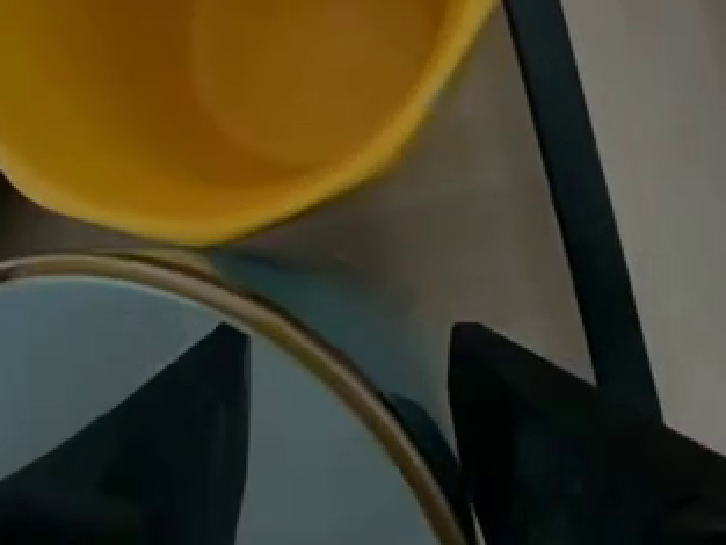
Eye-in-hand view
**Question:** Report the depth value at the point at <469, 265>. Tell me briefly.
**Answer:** Roughly 19.2 centimetres from the viewpoint.

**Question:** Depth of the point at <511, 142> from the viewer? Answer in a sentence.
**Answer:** I'd say 18.7 centimetres.

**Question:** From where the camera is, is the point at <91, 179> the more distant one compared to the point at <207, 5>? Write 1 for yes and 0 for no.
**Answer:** 0

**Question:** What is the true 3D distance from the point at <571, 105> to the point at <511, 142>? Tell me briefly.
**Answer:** Approximately 3.6 centimetres.

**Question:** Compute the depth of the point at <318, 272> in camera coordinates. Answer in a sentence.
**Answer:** It's roughly 19.7 centimetres from the lens.

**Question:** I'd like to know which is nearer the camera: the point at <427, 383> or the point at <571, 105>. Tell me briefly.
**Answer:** Going with the point at <571, 105>.

